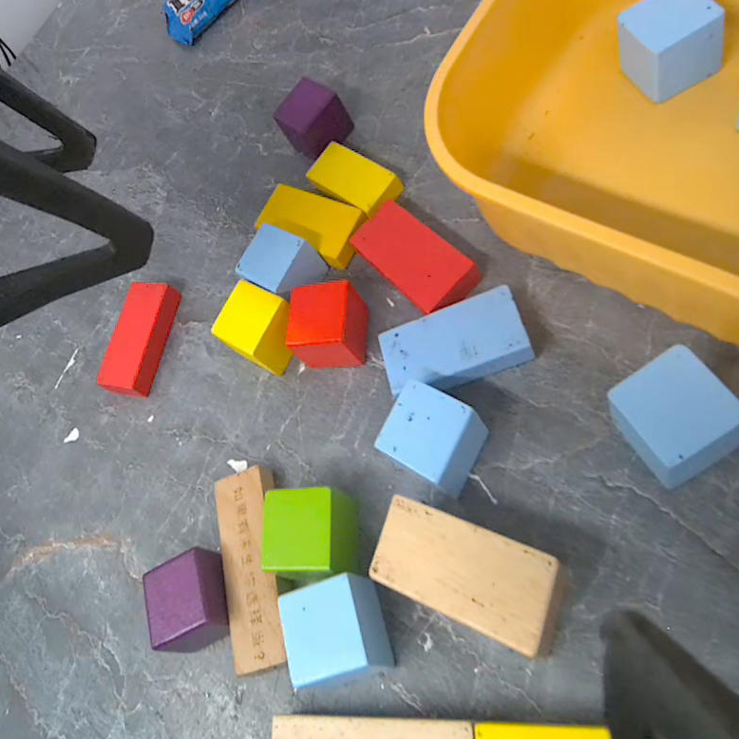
Prompt: To set a cup down right next to the blue cube @ x=680, y=417, which side of the image should it go on, right or left?
Response: Right

Prompt: Which way, left or right in the camera's view, would the blue cube @ x=680, y=417 move if kicked on the side turned toward the green block @ x=312, y=516?
Response: Right

